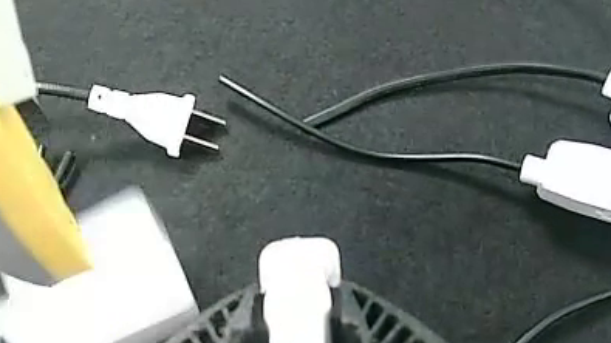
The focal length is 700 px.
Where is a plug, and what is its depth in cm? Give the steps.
Location: (163, 116)
Edges: (153, 142), (158, 93)
Apparent size = sqrt((158 - 153)^2 + (142 - 93)^2) = 49 px
Real size: about 1.9 cm
Depth = focal length * real size / apparent size = 700 * 1.9 / 49 = 27.1 cm
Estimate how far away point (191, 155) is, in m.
0.280
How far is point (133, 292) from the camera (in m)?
0.208
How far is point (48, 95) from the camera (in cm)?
29.3
